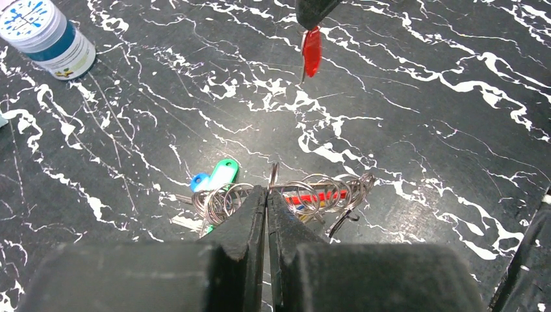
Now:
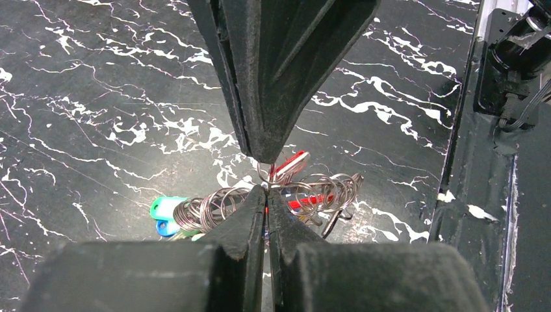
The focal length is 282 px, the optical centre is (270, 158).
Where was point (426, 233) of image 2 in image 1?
[520, 235]
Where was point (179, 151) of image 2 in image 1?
[264, 109]
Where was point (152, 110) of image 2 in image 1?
[243, 67]
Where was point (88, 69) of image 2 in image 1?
[190, 24]
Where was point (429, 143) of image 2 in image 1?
[546, 137]
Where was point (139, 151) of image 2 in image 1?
[228, 105]
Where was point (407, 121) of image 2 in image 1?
[521, 107]
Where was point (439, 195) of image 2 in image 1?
[546, 197]
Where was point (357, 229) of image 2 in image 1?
[437, 215]
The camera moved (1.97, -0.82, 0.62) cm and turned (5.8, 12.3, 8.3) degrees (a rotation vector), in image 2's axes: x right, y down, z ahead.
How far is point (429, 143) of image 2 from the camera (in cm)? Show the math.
Same point in image 1: (546, 137)
Lens distortion: small
Corrected for the turn = (546, 137) rotated by (-5.8, -12.3, -8.3) degrees = (443, 137)
Disparity in x = 443 - 429 = 14 px
Pixels from centre = 443 - 270 = 173 px
Depth = (focal length × move right - pixels from centre × move ahead) / disparity = (282 × 1.97 - 173 × 0.62) / 14 = (555.54 - 107.26) / 14 = 448.28 / 14 = 32.0 cm
